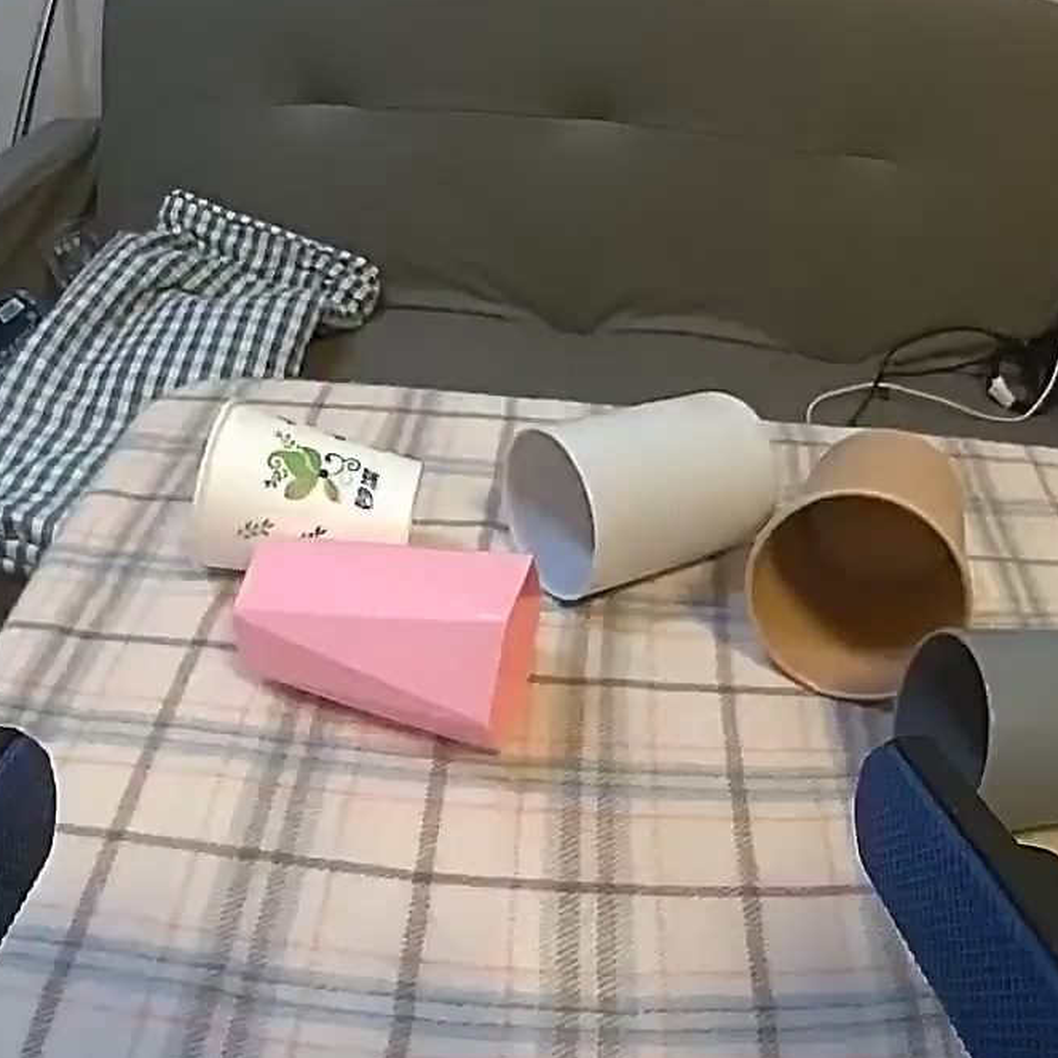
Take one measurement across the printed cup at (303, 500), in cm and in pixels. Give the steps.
Physical size ≈ 8.3 cm
Edges: (194, 478), (411, 522)
Size in the image = √((411 − 194)² + (522 − 478)²) = 221 px
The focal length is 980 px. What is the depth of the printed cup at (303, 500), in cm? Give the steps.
Distance from the camera = focal length × physical size / size in the image = 980 × 8.3 / 221 = 36.8 cm
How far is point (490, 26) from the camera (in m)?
0.966
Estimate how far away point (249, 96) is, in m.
1.026
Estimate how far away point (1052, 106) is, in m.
0.901
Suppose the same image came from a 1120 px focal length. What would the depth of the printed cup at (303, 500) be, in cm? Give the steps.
Distance from the camera = focal length × physical size / size in the image = 1120 × 8.3 / 221 = 42.1 cm
